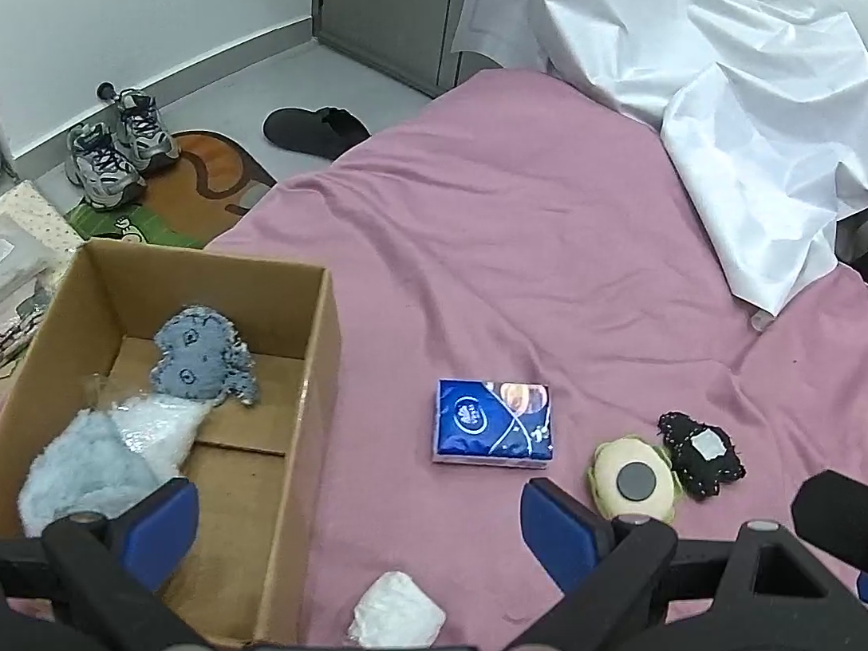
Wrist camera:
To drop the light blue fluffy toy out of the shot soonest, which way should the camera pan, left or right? right
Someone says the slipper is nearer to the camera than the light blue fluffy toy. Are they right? no
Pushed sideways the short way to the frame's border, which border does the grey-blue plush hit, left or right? left
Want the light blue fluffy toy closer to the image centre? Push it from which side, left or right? left
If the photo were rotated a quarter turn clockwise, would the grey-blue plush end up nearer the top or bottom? top
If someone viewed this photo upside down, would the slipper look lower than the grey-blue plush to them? yes
